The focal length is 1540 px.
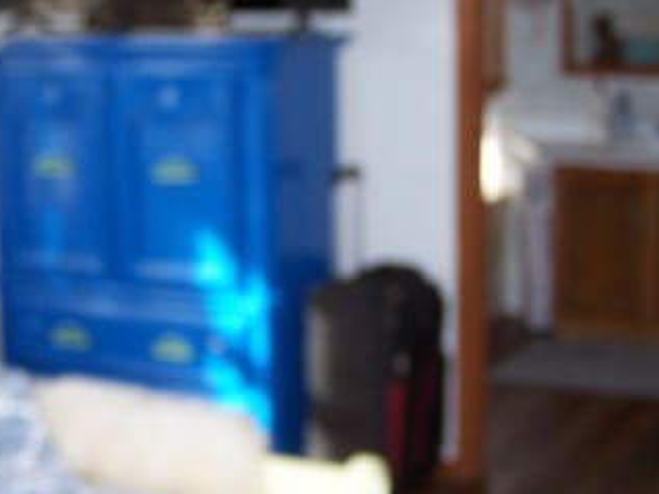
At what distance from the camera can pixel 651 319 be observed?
611 cm

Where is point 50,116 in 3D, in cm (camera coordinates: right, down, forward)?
(-83, -39, 454)

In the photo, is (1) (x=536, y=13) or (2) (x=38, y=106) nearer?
(2) (x=38, y=106)

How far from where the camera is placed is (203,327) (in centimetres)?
439

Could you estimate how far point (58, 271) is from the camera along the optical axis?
4610 mm

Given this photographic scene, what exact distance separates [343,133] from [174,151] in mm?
559

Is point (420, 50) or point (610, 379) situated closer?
point (420, 50)

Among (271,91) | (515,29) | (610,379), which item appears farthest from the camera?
(515,29)

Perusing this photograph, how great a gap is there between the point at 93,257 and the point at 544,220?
2428 millimetres

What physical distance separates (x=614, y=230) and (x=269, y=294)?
2.27 m

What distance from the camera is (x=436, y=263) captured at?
4550mm

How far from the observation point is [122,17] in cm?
456

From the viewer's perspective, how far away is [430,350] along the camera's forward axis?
4.39m

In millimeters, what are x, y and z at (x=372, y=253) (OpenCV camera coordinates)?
(131, 19, 4636)

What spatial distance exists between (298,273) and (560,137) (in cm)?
249

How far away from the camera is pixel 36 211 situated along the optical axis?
463 cm

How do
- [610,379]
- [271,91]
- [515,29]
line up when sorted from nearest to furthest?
[271,91]
[610,379]
[515,29]

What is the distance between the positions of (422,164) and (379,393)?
74cm

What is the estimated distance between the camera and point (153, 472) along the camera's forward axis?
2411 mm

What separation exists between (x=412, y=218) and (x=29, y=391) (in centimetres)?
219

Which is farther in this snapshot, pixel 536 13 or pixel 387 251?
pixel 536 13

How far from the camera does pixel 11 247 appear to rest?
184 inches

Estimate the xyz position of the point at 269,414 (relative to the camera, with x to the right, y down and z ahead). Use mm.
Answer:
(-170, 473, 4345)
